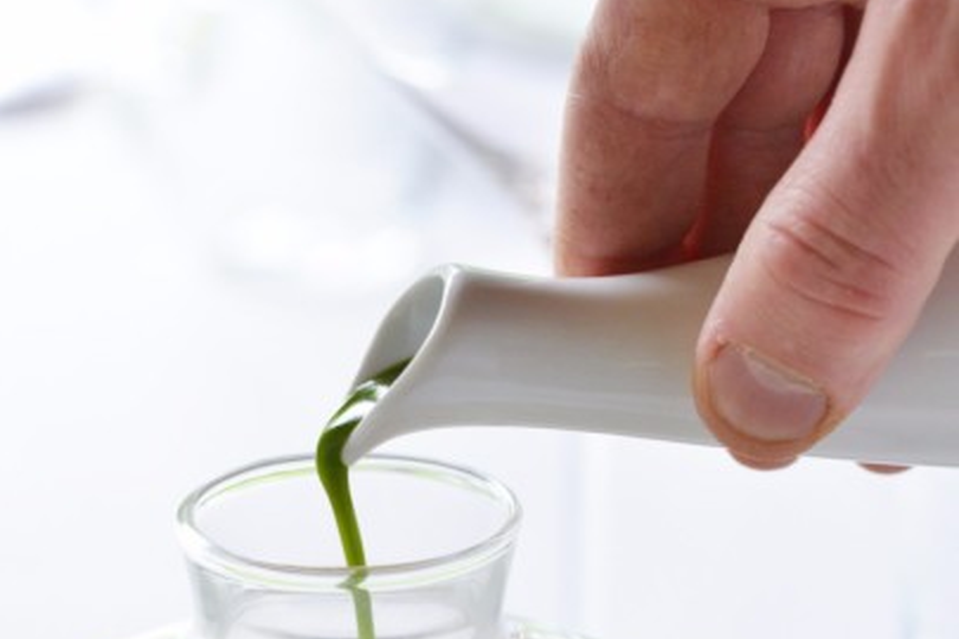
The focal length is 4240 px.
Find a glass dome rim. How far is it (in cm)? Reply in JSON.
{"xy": [339, 569], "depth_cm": 56.2}
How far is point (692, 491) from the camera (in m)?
0.839
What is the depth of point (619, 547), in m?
0.805
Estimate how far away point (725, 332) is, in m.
0.550
